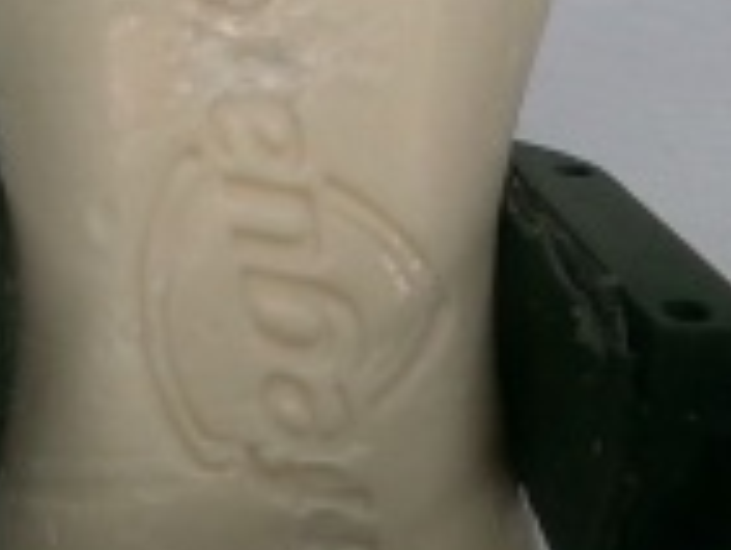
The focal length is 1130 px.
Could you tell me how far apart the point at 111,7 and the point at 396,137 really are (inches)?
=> 1.0
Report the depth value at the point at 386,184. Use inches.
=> 3.6
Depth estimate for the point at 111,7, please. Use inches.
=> 3.4
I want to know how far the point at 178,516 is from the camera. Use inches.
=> 3.4
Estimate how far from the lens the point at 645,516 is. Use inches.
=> 3.3
